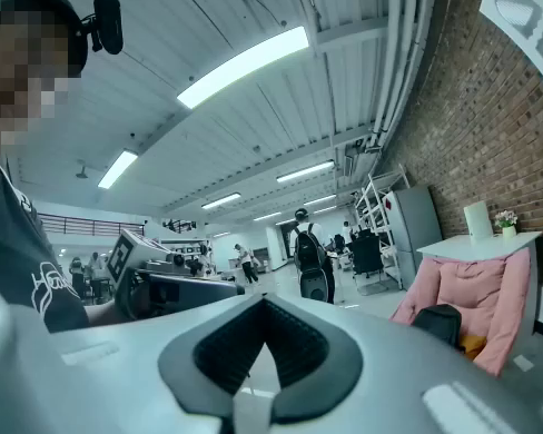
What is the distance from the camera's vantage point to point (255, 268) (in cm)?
443.3

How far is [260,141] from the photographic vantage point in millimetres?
2720

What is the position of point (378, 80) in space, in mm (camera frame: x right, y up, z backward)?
(1511, 1867, -1707)

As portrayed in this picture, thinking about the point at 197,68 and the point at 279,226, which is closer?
the point at 197,68

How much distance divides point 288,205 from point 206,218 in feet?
7.534

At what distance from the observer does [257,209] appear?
458.2cm

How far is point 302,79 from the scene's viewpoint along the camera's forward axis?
1.649 meters

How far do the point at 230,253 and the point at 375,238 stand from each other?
3624 millimetres

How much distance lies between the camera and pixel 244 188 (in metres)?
4.015

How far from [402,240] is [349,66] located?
2.381 metres

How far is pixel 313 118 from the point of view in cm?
238.4

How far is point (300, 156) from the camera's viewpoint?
3099mm

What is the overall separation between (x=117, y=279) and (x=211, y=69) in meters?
1.546

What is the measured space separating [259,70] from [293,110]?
83.4cm

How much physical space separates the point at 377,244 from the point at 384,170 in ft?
5.681

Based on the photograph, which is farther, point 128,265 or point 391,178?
point 391,178

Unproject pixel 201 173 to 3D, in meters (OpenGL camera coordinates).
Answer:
(-1.418, 0.898, -3.192)

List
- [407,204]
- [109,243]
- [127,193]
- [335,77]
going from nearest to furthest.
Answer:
[335,77] → [407,204] → [127,193] → [109,243]

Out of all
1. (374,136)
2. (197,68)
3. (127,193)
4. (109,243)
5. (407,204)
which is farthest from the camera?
(109,243)

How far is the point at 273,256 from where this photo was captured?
173.21 inches

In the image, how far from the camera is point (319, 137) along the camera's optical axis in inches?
115.07

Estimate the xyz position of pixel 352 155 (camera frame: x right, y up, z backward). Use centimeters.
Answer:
(176.8, 133.5, -334.6)

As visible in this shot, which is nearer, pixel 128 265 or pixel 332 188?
pixel 128 265
